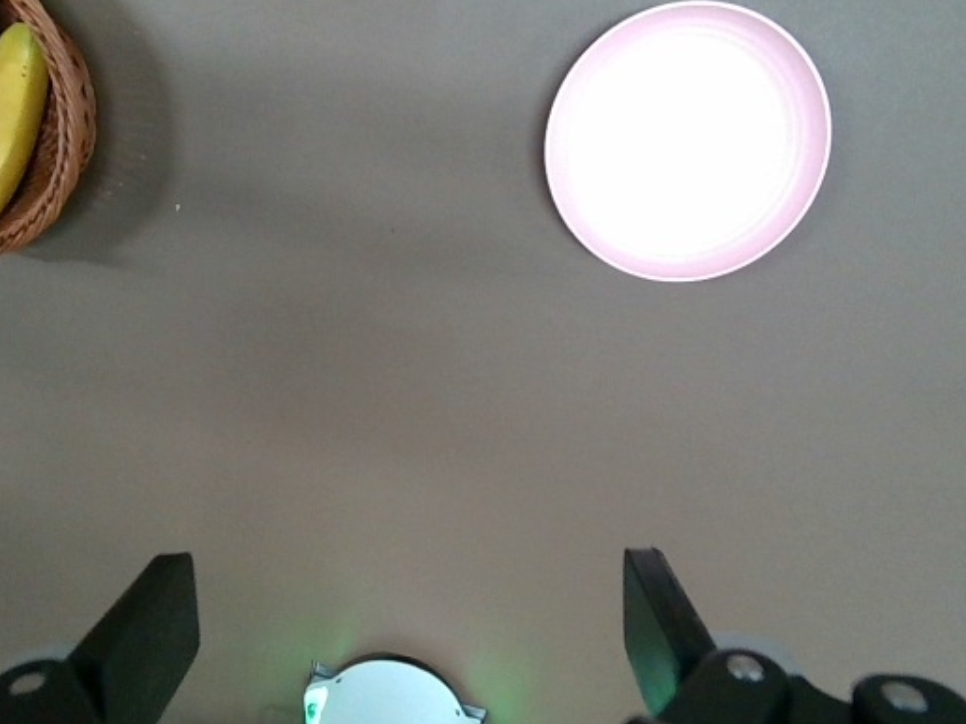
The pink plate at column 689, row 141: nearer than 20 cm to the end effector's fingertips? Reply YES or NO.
NO
